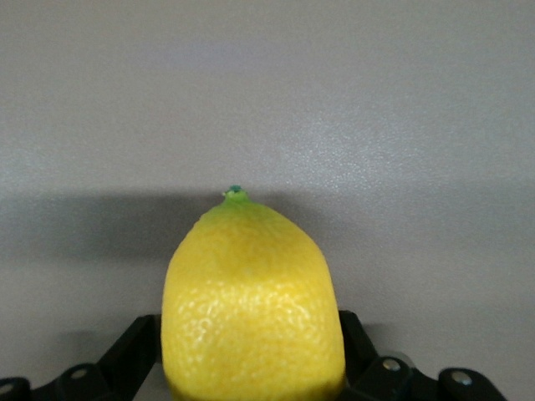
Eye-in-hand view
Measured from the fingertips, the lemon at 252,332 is 8 cm away.
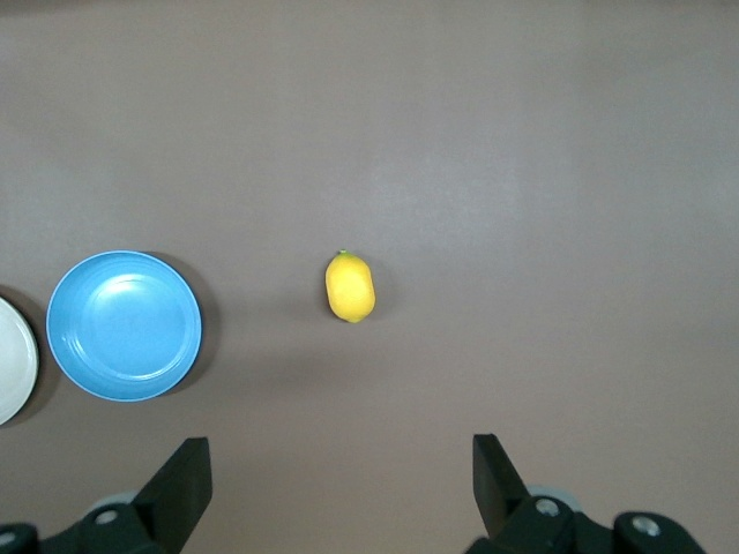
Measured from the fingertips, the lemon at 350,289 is 38 cm away.
